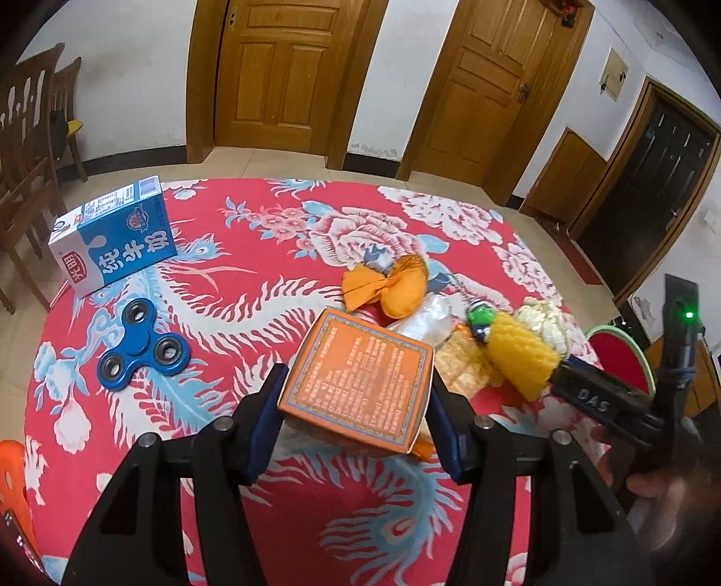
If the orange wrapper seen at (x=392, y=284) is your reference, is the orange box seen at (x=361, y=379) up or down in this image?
Down
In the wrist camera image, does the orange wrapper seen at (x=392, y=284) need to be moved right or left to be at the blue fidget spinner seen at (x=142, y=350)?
Left
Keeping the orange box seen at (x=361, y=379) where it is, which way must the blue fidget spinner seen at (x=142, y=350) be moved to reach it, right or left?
Right
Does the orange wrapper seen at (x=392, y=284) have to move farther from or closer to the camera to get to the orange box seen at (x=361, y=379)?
Closer
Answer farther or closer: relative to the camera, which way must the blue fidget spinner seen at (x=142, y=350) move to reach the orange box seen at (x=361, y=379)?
Closer
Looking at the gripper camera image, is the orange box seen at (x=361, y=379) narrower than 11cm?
Yes
